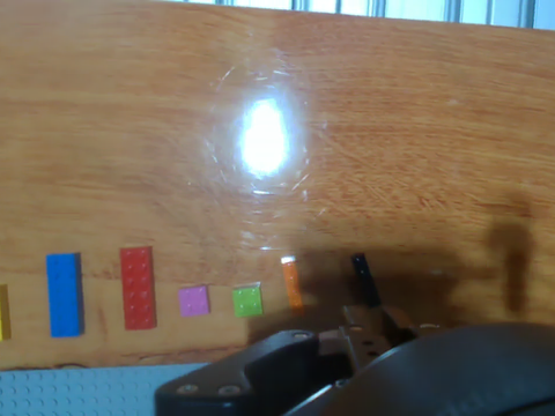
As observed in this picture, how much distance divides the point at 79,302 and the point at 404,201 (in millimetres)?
201

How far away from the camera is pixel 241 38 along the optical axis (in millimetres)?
310

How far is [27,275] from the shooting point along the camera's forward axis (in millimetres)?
315

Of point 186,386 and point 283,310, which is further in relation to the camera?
point 283,310

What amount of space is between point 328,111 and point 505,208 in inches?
4.81

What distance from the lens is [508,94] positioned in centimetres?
31.2

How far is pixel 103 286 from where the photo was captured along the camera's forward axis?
31.6 cm

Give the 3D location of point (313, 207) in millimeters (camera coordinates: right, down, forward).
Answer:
(22, 0, 313)

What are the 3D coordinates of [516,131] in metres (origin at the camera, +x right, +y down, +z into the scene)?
(0.144, -0.046, 0.313)

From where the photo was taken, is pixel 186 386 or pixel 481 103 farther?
pixel 481 103

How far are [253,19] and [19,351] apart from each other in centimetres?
24.2

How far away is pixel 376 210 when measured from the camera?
1.029 feet

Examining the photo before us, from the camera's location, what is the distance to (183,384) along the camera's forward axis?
111 mm

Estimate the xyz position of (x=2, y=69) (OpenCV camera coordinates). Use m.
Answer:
(-0.160, -0.081, 0.311)

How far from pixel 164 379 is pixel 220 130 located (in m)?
0.153

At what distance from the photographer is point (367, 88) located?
31.1cm

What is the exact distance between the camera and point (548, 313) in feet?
1.036

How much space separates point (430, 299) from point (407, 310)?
0.051 ft

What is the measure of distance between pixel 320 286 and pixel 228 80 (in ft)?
0.443

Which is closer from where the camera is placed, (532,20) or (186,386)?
(186,386)

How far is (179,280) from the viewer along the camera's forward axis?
12.41 inches
